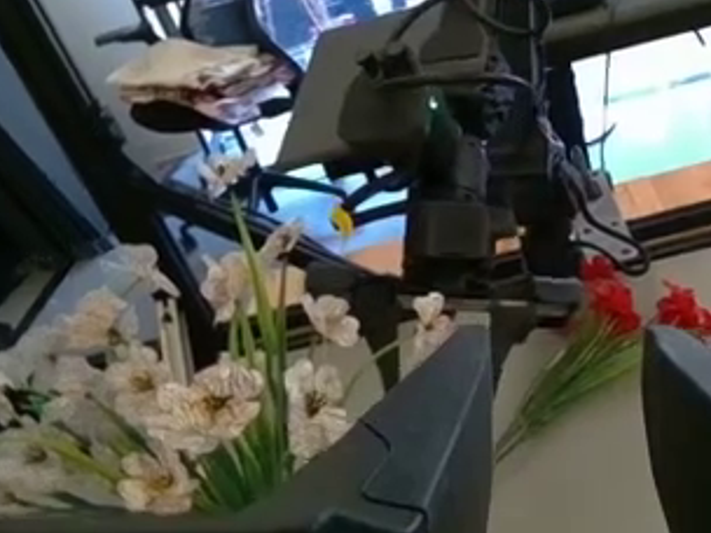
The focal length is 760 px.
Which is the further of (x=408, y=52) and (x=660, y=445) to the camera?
(x=408, y=52)

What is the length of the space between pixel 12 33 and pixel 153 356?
405mm

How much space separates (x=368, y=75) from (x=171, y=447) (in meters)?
0.27

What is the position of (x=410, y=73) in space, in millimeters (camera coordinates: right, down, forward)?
(37, -125, 492)

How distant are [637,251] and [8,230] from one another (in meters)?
3.17

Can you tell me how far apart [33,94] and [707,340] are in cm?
59.5

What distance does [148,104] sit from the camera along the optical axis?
275.5 centimetres

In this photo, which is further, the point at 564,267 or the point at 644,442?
the point at 564,267

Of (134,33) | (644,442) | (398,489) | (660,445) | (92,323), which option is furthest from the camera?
(134,33)

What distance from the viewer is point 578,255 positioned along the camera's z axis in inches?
28.23

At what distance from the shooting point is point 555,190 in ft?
2.27

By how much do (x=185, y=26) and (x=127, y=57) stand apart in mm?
302

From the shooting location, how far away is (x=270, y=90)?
2.62 meters

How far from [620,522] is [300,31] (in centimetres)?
309.1

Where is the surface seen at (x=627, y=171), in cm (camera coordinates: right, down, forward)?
(97.2, -33.7, 258.5)

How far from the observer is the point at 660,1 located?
946mm

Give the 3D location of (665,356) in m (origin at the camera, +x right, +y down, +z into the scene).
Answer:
(0.038, 0.011, 0.089)

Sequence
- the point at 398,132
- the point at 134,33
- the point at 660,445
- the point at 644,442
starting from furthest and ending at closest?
the point at 134,33 > the point at 644,442 > the point at 398,132 > the point at 660,445

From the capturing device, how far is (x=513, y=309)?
0.49 meters

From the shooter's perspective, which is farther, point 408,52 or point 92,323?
point 408,52

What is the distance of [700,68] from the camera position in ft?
9.84

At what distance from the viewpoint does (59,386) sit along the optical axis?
0.35 metres

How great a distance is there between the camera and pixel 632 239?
2.434 ft
